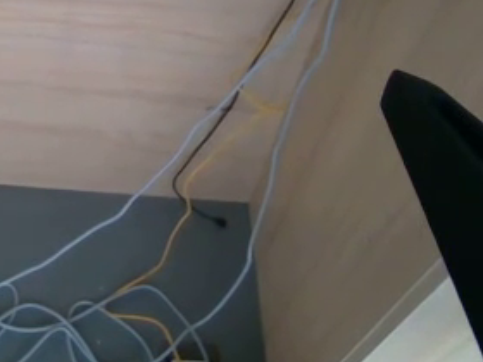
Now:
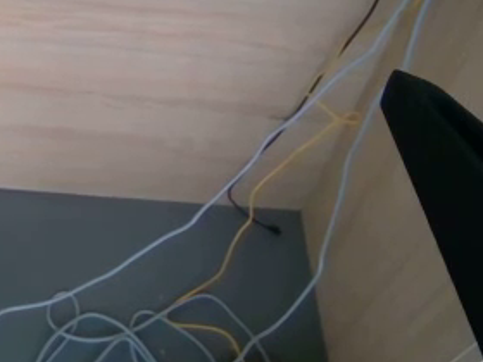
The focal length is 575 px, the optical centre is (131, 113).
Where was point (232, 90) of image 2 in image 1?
[165, 81]
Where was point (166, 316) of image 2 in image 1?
[104, 306]
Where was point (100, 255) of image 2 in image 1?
[43, 246]
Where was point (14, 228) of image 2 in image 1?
out of view
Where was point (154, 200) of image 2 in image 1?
[101, 192]
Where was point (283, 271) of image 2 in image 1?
[225, 263]
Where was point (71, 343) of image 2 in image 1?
[7, 333]
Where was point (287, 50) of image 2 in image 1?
[215, 41]
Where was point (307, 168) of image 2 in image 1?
[249, 160]
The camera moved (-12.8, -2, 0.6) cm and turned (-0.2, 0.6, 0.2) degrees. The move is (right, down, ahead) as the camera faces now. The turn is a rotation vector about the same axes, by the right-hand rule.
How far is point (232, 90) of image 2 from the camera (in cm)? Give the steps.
Same point in image 1: (165, 81)
Lens distortion: small
With the camera's turn undone = (165, 81) rotated by (0.2, -0.6, -0.2) degrees = (159, 79)
Disparity in x = 159 - 232 = -73 px
Pixels from centre = 159 - 131 = 28 px
Depth = (focal length × move right - pixels from centre × move ahead) / disparity = (575 × (-12.8) - 28 × 0.6) / (-73) = (-7360 - 16.8) / (-73) = -7376.8 / (-73) = 101.1 cm
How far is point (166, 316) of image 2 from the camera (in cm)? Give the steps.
Same point in image 1: (104, 306)
Lens distortion: small
With the camera's turn undone = (104, 306) rotated by (0.2, -0.6, -0.2) degrees = (99, 304)
Disparity in x = 99 - 166 = -67 px
Pixels from centre = 99 - 131 = -32 px
Depth = (focal length × move right - pixels from centre × move ahead) / disparity = (575 × (-12.8) - (-32) × 0.6) / (-67) = (-7360 - (-19.2)) / (-67) = -7340.8 / (-67) = 109.6 cm
